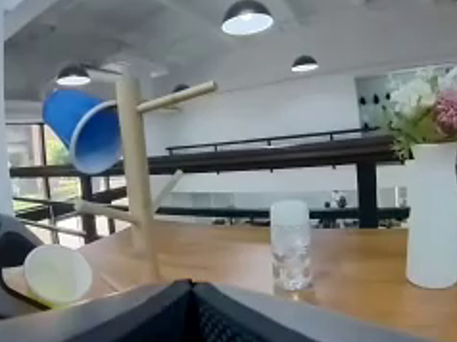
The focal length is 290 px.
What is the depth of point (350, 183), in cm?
531.9
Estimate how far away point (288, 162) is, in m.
0.934
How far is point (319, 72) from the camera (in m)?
5.742
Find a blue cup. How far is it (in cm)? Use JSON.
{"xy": [87, 122], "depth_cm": 23.0}
